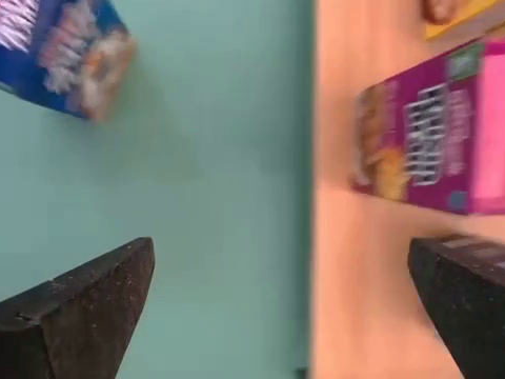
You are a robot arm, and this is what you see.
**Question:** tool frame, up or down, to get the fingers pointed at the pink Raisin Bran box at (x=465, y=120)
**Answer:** Move up.

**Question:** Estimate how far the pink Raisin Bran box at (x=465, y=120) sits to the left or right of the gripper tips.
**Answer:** My estimate is 3.1 in to the right.

